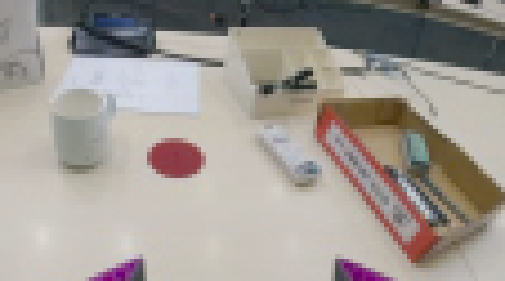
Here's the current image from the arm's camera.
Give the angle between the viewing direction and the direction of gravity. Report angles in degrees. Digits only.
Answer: 53
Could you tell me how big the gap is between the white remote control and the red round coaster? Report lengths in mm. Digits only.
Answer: 106
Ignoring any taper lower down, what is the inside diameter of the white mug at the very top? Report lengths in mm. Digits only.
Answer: 74
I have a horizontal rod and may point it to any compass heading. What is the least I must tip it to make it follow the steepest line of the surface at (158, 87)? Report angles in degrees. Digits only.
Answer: 0
